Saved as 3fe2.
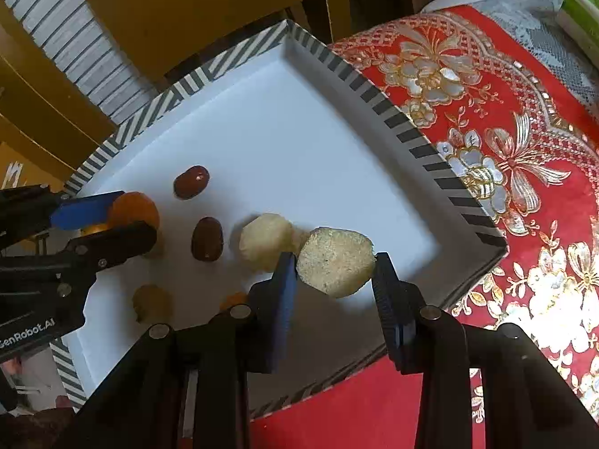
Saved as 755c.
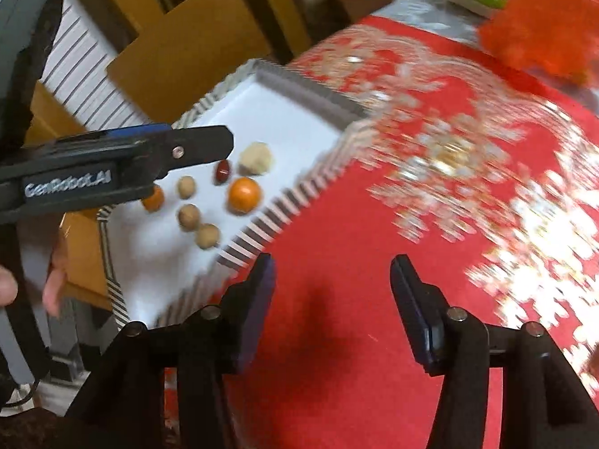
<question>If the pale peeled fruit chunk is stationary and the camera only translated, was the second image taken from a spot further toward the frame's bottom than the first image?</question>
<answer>Yes</answer>
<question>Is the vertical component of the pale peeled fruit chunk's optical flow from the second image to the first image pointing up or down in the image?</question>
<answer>Down</answer>
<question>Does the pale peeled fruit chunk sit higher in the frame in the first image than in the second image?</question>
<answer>No</answer>
